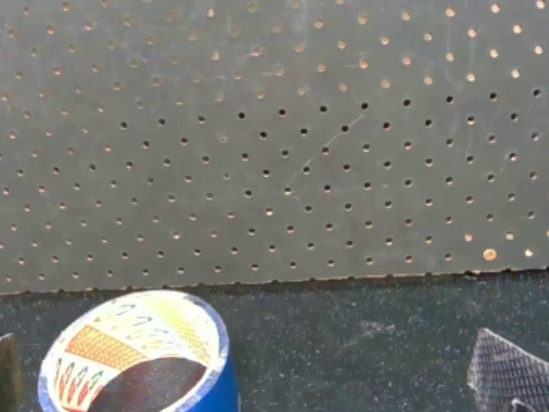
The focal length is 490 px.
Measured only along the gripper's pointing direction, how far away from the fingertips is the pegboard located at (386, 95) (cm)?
21.9 centimetres
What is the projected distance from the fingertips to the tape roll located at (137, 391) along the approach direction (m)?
0.113 metres
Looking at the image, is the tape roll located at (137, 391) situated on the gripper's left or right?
left
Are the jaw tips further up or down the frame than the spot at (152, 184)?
down
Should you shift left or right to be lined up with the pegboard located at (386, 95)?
right
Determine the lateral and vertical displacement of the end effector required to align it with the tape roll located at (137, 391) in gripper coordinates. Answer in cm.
6.4 centimetres left, then 15.7 centimetres down
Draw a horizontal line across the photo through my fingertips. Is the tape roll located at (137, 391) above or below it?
below
